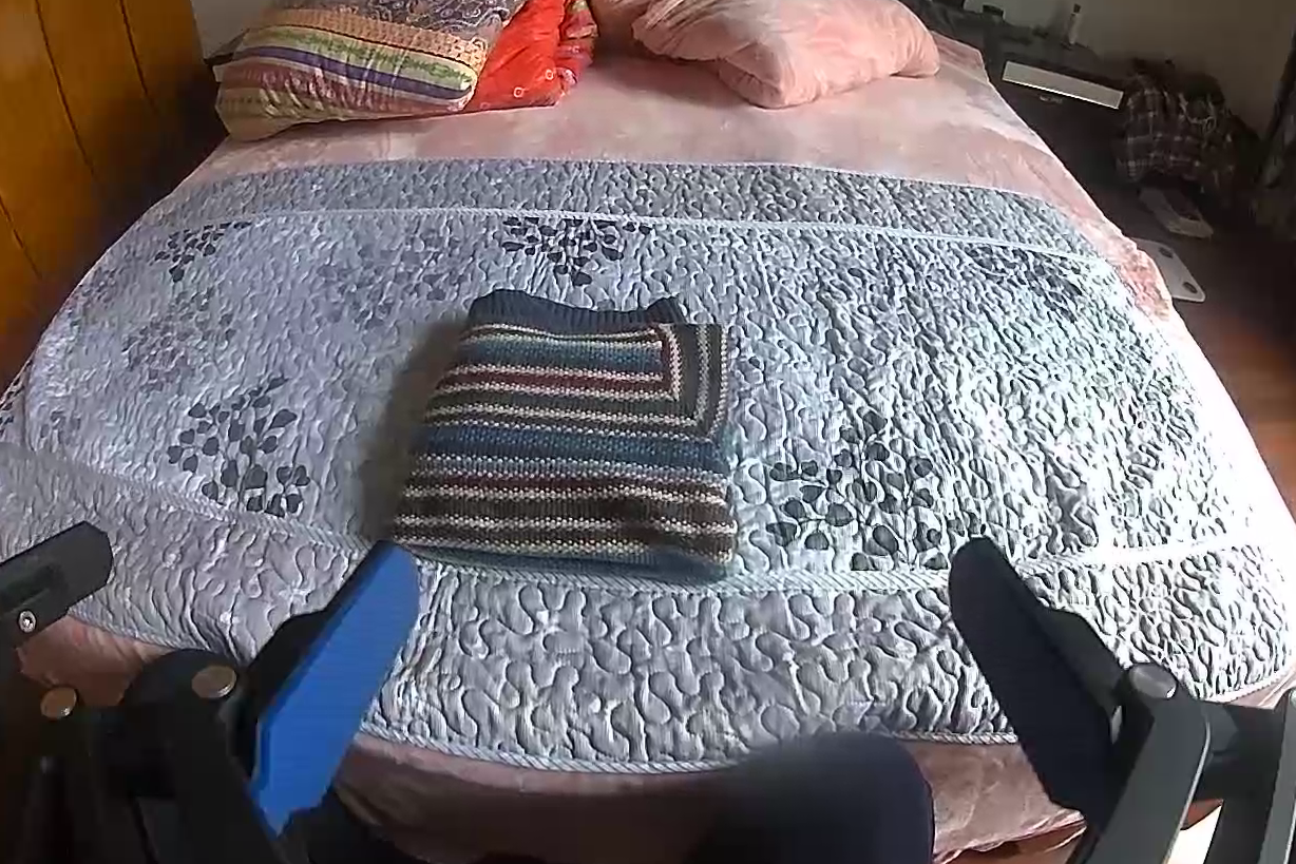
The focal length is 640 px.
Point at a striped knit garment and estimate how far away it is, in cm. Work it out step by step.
Position in the image: (582, 441)
Edges: (424, 412), (727, 443)
Size in the image = sqrt((727 - 424)^2 + (443 - 412)^2) = 305 px
Physical size ≈ 24.1 cm
Distance from the camera = focal length * physical size / size in the image = 640 * 24.1 / 305 = 50.6 cm
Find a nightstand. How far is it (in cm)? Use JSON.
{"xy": [1062, 82], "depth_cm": 150.8}
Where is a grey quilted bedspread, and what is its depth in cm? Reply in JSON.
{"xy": [946, 351], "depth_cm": 63.0}
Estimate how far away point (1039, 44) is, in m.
1.572
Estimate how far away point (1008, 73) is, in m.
1.509
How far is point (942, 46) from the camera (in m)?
1.401
